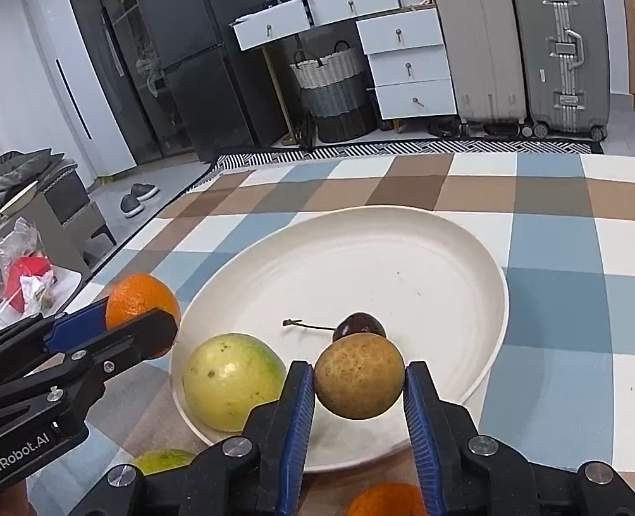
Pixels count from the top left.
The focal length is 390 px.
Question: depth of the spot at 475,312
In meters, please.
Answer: 0.196

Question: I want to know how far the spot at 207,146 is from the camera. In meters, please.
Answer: 2.248

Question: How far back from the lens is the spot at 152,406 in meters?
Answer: 0.225

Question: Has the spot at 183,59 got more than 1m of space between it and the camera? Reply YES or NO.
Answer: YES

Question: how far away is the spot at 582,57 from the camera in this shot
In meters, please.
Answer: 1.025

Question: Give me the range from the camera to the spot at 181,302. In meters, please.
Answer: 0.311

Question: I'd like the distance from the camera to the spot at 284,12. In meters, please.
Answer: 1.461

